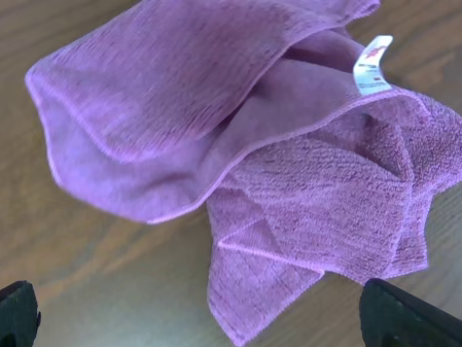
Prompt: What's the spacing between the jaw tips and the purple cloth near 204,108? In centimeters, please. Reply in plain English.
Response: The gap is 17.5 cm.

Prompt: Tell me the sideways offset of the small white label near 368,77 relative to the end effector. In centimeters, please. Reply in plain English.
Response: 11.0 cm to the right, roughly.

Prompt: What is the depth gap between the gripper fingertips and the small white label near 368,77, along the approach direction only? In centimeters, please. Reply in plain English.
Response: 14.7 cm ahead.

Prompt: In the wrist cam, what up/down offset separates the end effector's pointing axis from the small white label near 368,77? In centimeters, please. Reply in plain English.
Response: Moving 4.5 cm up aligns it.

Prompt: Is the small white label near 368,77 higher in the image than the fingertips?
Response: Yes.

